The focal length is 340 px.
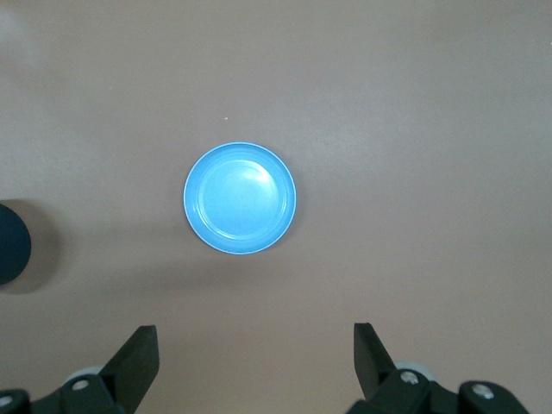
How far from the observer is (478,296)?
2.082 ft

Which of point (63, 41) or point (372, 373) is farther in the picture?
point (63, 41)

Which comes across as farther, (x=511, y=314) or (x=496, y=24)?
(x=511, y=314)

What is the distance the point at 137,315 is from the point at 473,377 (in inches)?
26.02

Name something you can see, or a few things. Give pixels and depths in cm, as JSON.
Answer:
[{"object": "smooth light-blue plate", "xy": [240, 197], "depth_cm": 59.9}]

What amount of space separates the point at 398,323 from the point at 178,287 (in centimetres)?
42.0

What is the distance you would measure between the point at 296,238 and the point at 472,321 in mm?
379

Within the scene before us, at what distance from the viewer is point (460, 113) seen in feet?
1.979

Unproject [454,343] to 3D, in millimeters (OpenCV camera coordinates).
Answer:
(341, 263, 642)

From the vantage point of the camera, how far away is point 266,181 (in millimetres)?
597

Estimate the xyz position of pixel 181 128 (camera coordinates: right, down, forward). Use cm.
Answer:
(-17.2, -14.1, 59.3)

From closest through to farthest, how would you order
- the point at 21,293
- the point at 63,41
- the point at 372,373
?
the point at 372,373 → the point at 63,41 → the point at 21,293

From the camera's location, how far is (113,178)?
59.7cm

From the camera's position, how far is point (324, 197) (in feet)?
2.002

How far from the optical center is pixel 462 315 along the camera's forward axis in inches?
25.08

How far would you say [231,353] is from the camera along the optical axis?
2.071 feet

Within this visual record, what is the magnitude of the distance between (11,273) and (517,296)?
3.065ft

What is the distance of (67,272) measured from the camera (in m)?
0.610
